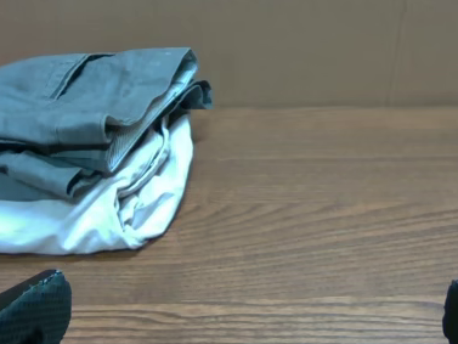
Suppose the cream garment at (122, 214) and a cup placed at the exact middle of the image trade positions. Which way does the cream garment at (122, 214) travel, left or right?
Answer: right
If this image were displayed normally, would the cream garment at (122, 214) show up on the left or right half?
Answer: left
